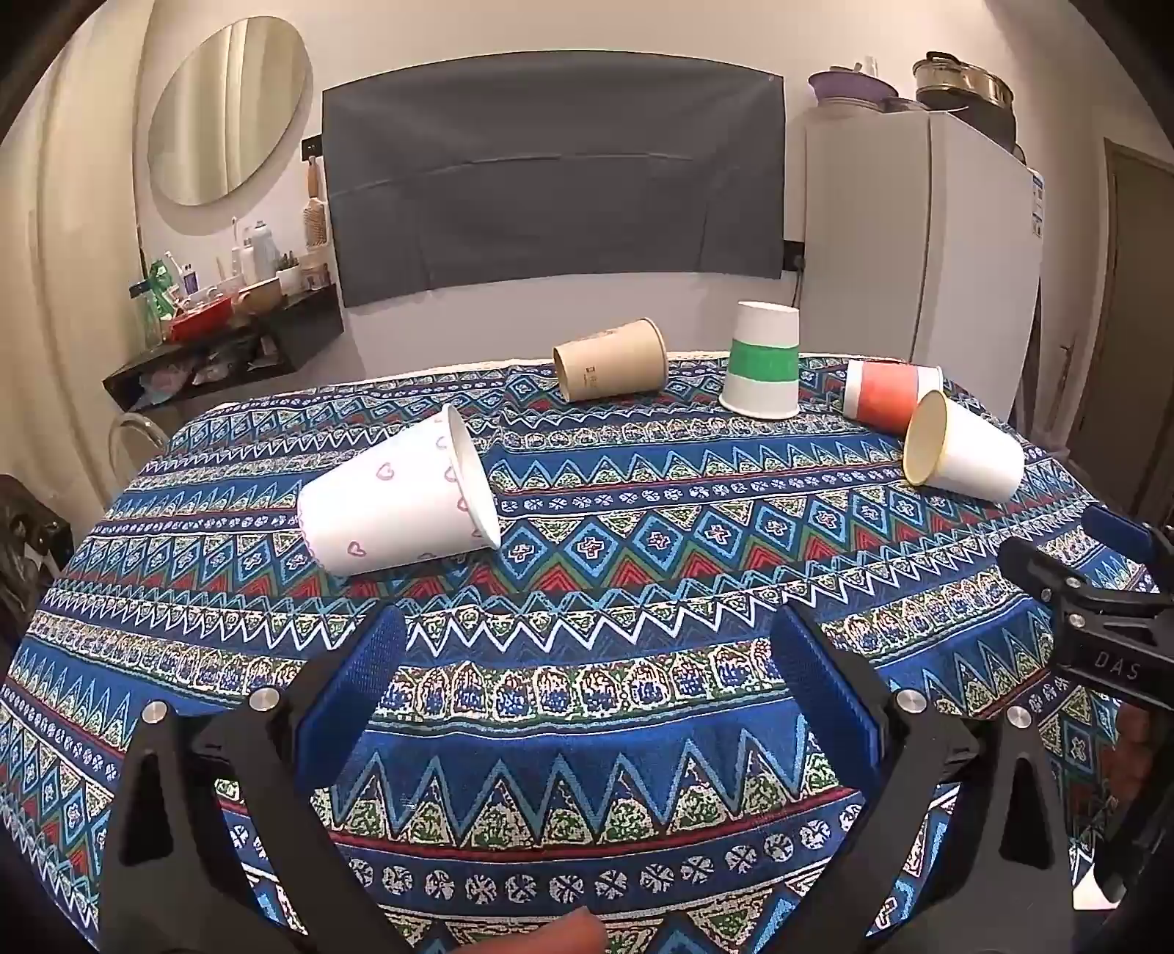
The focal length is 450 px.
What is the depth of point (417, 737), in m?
0.15
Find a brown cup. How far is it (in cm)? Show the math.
Location: (625, 359)
Edges: (557, 372), (665, 351)
Span in pixels = √((665 - 557)² + (372 - 351)²) = 110 px
Actual span ≈ 9.4 cm
Distance = focal length · actual span / span in pixels = 450 · 9.4 / 110 = 38.5 cm
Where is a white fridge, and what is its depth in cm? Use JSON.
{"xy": [923, 240], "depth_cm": 61.1}
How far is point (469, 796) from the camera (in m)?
0.13
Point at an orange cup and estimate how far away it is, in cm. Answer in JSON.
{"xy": [882, 392], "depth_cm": 32.1}
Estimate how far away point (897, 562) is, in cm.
21.3
